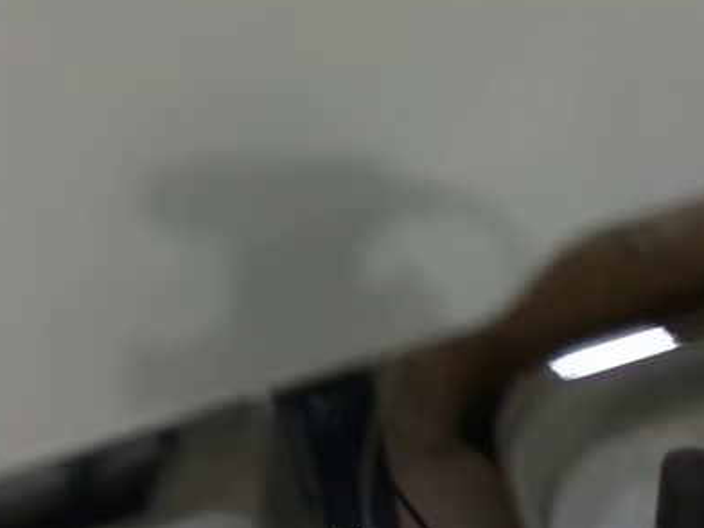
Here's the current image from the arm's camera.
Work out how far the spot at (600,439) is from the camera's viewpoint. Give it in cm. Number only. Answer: 77.0
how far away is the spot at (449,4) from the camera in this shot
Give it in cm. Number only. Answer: 45.2
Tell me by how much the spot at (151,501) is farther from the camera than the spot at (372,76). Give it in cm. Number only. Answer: 45.6
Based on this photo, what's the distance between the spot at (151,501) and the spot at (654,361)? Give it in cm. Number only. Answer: 42.9
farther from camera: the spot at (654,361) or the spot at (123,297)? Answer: spot at (654,361)
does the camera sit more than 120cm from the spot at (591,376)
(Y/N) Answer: N
